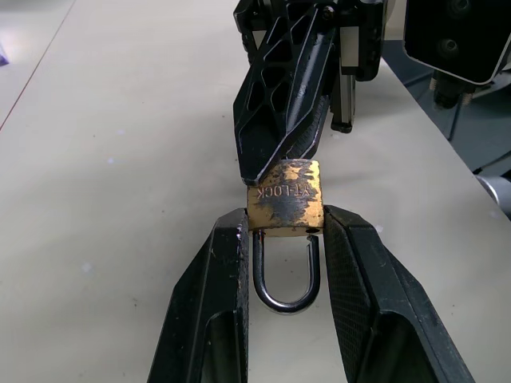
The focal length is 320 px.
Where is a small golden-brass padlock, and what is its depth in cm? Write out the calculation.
Location: (284, 207)
Endpoints: (247, 197), (322, 197)
Size in pixels = 322 − 247 = 75 px
True size ≈ 2.3 cm
Distance = focal length × true size ÷ size in pixels = 320 × 2.3 ÷ 75 = 9.8 cm
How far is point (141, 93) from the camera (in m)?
0.294
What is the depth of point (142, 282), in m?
0.176
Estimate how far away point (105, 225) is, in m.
0.200
